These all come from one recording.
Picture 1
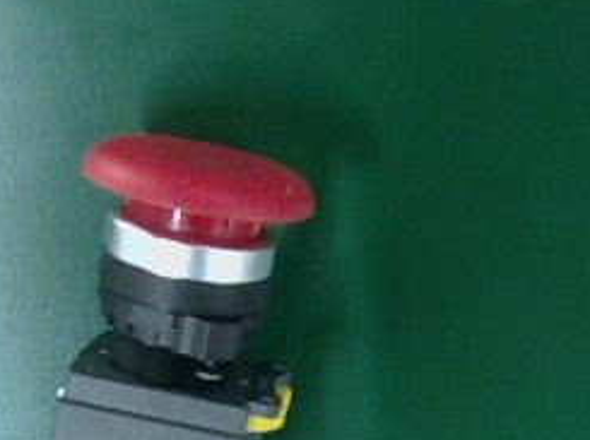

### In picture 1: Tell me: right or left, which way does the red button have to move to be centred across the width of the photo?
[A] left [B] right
B

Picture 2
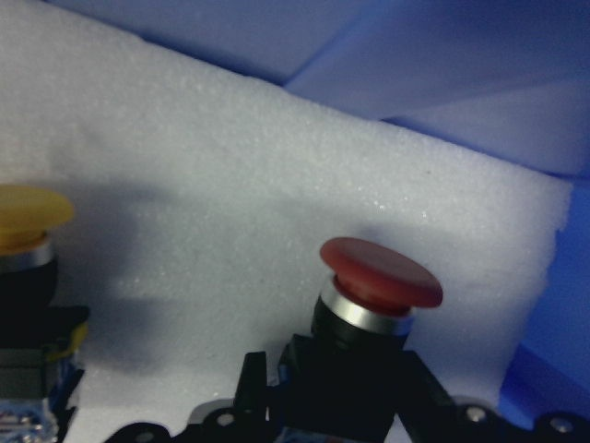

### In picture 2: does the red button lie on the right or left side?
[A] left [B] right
B

